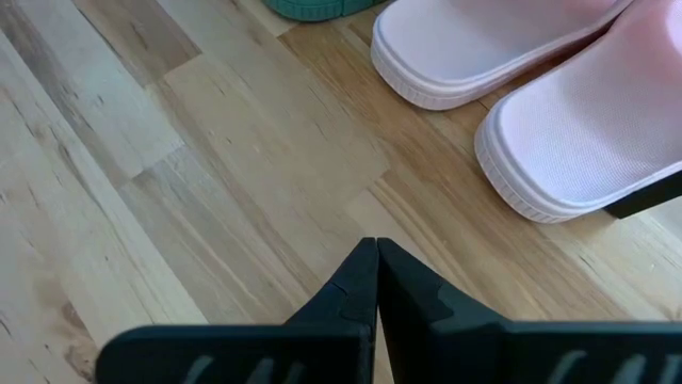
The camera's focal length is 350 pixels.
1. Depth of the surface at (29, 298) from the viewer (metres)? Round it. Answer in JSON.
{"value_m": 0.17}
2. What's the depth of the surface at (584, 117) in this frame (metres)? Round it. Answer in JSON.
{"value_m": 0.20}
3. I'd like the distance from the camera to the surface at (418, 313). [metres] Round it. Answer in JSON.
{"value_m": 0.06}
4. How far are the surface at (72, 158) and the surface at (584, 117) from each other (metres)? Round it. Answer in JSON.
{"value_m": 0.29}
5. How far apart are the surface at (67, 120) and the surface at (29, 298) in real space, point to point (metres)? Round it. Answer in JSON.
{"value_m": 0.10}
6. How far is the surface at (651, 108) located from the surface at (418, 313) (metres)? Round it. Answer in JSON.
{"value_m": 0.23}
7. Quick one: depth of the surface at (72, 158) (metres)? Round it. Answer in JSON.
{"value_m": 0.20}
